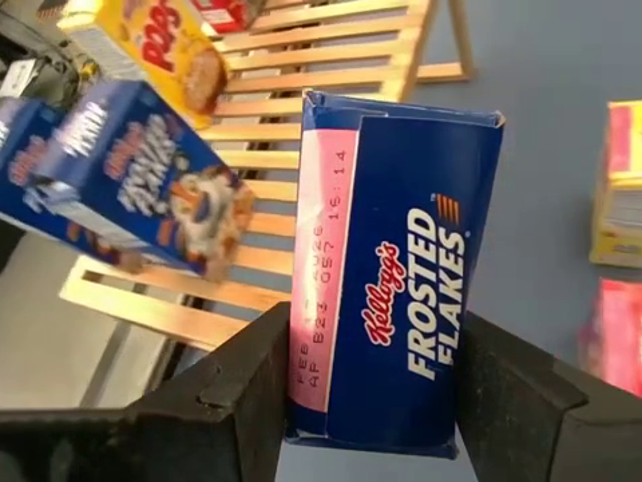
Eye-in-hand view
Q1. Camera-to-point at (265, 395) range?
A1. 76 mm

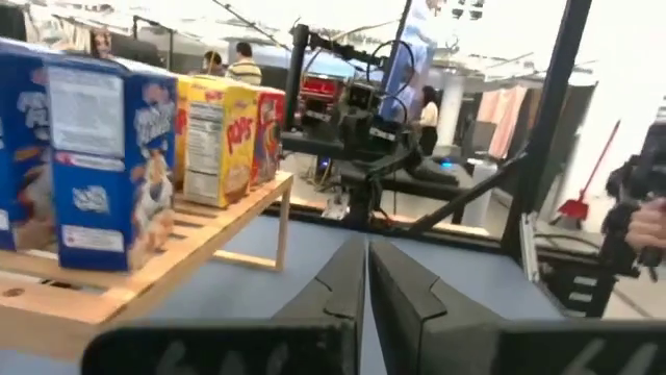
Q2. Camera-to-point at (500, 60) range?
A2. 4139 mm

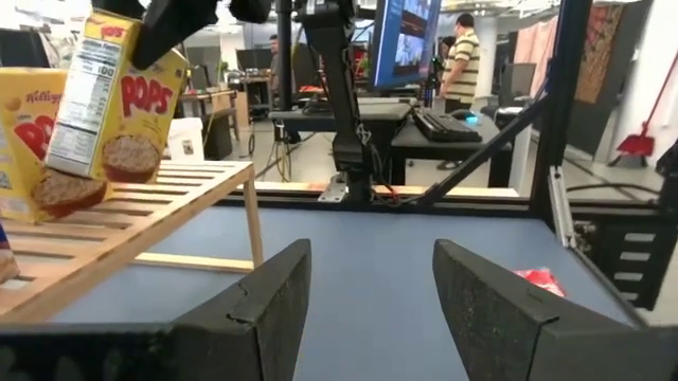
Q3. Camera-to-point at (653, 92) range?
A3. 3343 mm

